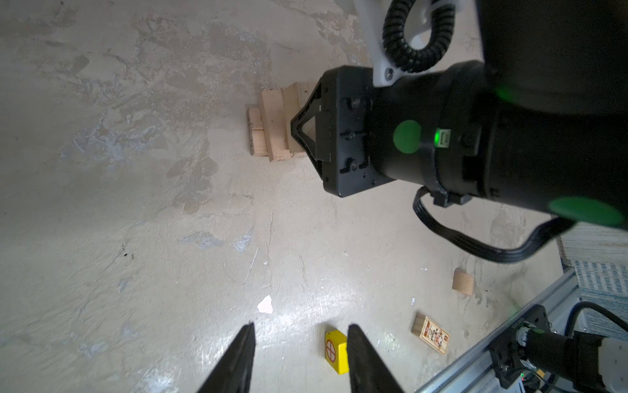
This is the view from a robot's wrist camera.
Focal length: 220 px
1. Along the tool's pointing axis, how far past the tip is the yellow red-lettered block, in m?
0.076 m.
2. Based on the wrist camera, what up or down move of the end effector aligns it with the yellow red-lettered block, in m?
Down by 0.174 m.
3. How far must I translate sideways so my jaws align with the yellow red-lettered block, in m?
Right by 0.041 m.
